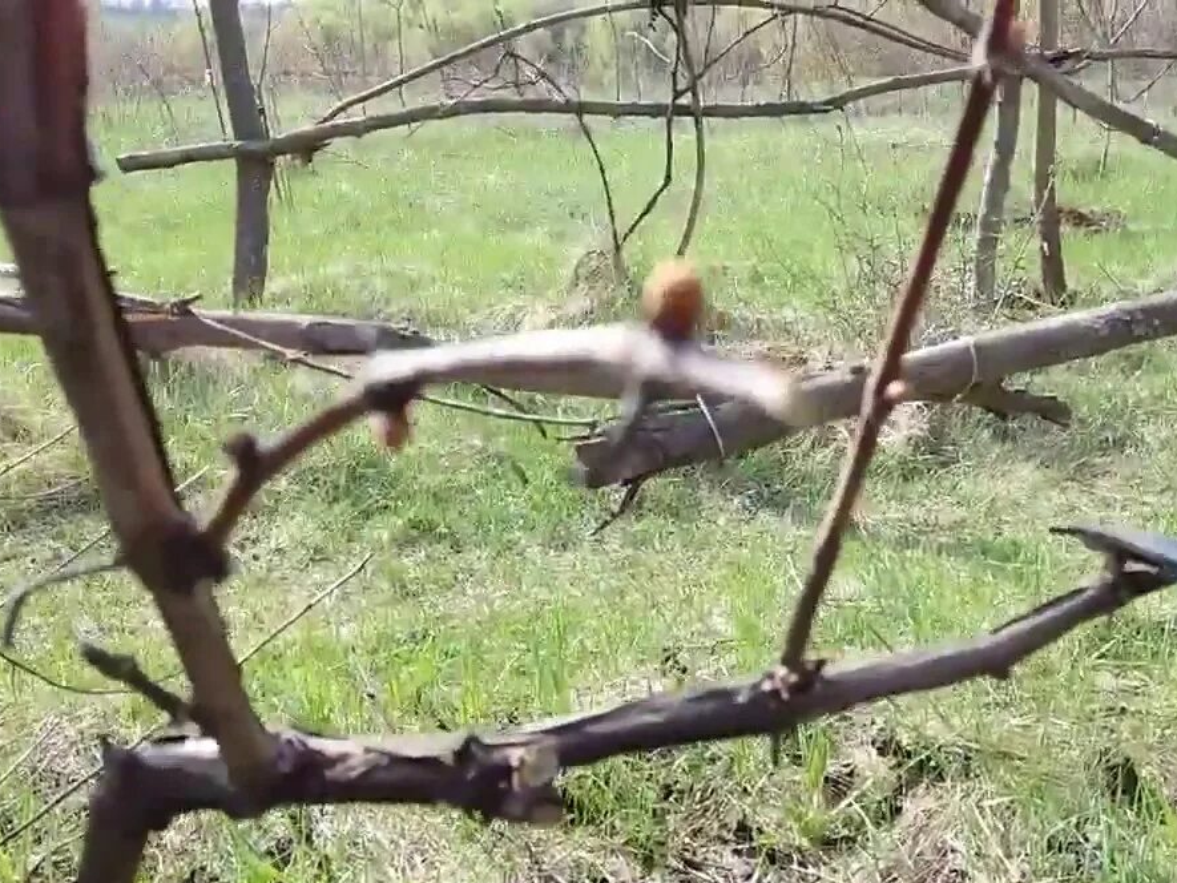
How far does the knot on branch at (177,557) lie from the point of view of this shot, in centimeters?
37.5 centimeters.

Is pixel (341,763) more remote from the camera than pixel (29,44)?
Yes.

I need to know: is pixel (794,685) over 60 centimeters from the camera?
No.

